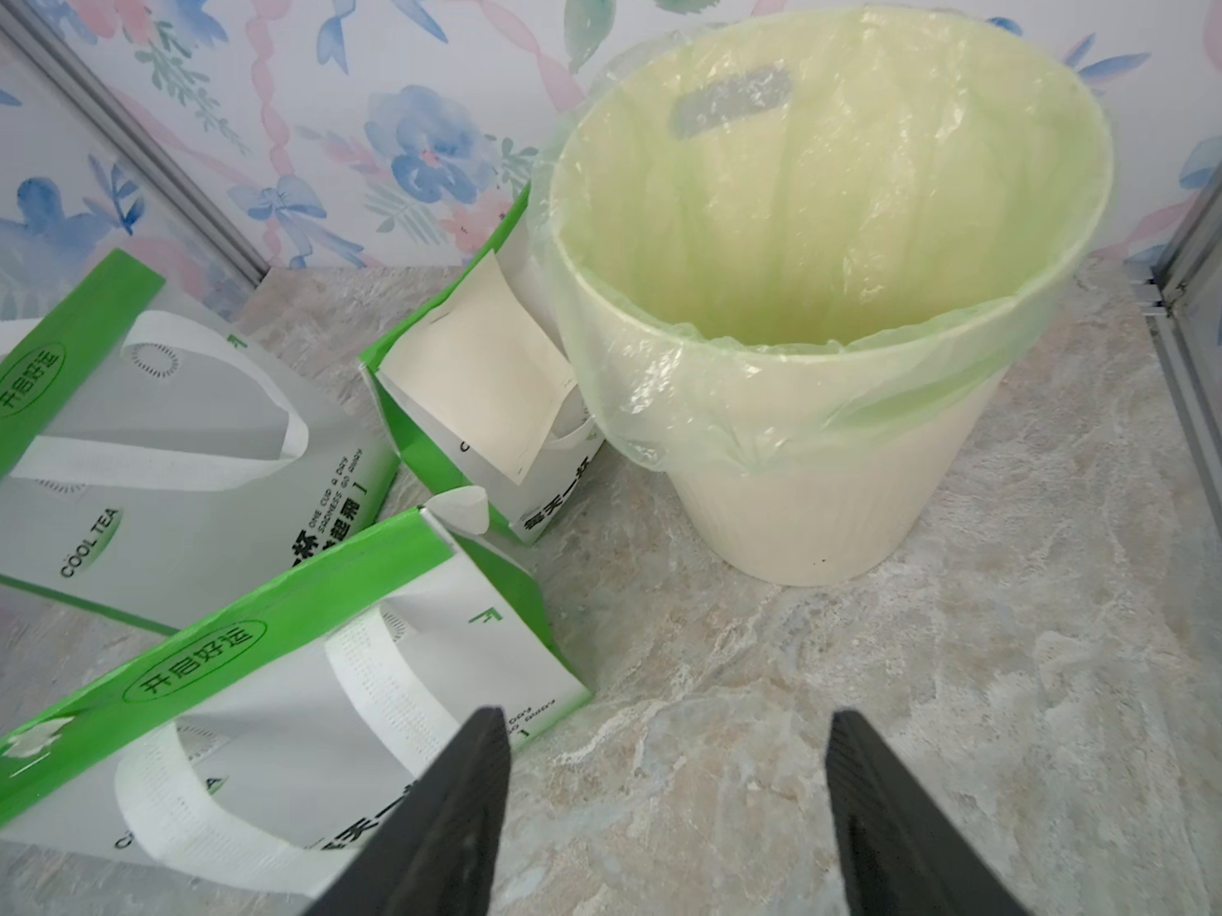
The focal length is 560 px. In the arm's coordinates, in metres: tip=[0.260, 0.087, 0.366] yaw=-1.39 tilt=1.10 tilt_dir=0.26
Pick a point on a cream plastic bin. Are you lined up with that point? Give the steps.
Cream plastic bin: pixel (823, 508)
Going straight down, the gripper lands at: (764, 827)
Error right in the image ≈ 0.050 m
Error up in the image ≈ 0.137 m
Image right, in the arm's axes = (cos(yaw), sin(yaw)) = (cos(-1.39), sin(-1.39)) = (0.180, -0.984)
Image up, in the arm's axes = (-sin(yaw), cos(yaw)) = (0.984, 0.180)
Move = error right · image right + error up · image up = 0.050 · (0.180, -0.984) + 0.137 · (0.984, 0.180) = (0.144, -0.025) m
Target = tip + move = (0.260, 0.087) + (0.144, -0.025) = (0.404, 0.062) m
Length of the move = √(0.144² + (-0.025)²) = 0.146 m
Lined up (within 0.02 m)? 0.146 ≥ 0.02, so no
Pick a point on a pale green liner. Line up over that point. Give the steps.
Pale green liner: pixel (780, 387)
Going straight down, the gripper lands at: (764, 827)
Error right in the image ≈ 0.025 m
Error up in the image ≈ 0.109 m
Image right, in the arm's axes = (cos(yaw), sin(yaw)) = (cos(-1.39), sin(-1.39)) = (0.180, -0.984)
Image up, in the arm's axes = (-sin(yaw), cos(yaw)) = (0.984, 0.180)
Move = error right · image right + error up · image up = 0.025 · (0.180, -0.984) + 0.109 · (0.984, 0.180) = (0.112, -0.005) m
Target = tip + move = (0.260, 0.087) + (0.112, -0.005) = (0.372, 0.082) m
Length of the move = √(0.112² + (-0.005)²) = 0.112 m
Lined up before the move (within 0.02 m)? 0.112 ≥ 0.02, so no
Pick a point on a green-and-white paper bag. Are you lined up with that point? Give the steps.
Green-and-white paper bag: pixel (542, 502)
Going straight down, the gripper lands at: (764, 827)
Error right in the image ≈ -0.168 m
Error up in the image ≈ 0.209 m
Image right, in the arm's axes = (cos(yaw), sin(yaw)) = (cos(-1.39), sin(-1.39)) = (0.180, -0.984)
Image up, in the arm's axes = (-sin(yaw), cos(yaw)) = (0.984, 0.180)
Move = error right · image right + error up · image up = -0.168 · (0.180, -0.984) + 0.209 · (0.984, 0.180) = (0.175, 0.203) m
Target = tip + move = (0.260, 0.087) + (0.175, 0.203) = (0.435, 0.290) m
Length of the move = √(0.175² + 0.203²) = 0.268 m
Lined up (within 0.02 m)? 0.268 ≥ 0.02, so no
